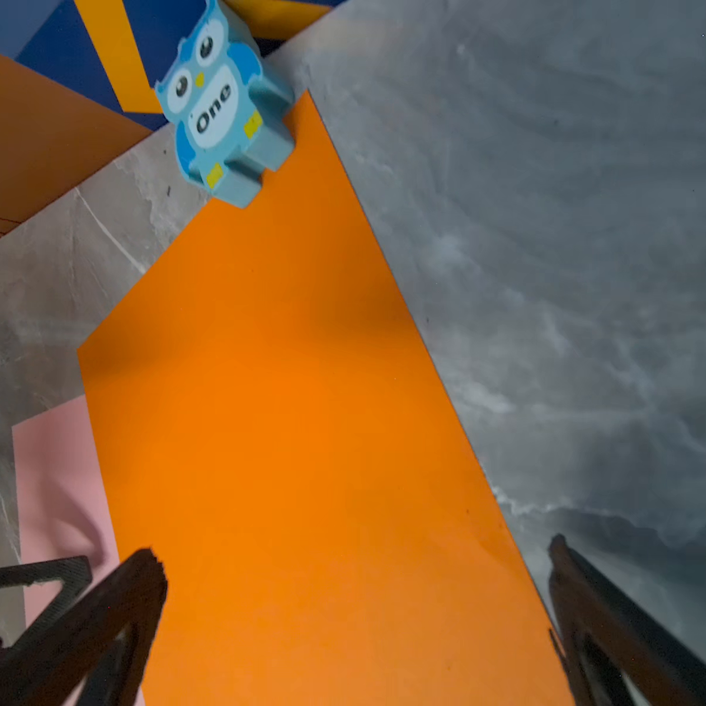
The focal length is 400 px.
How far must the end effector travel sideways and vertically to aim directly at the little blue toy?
0.052 metres to the left and 0.098 metres up, then it's aligned.
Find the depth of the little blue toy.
It's 0.158 metres away.
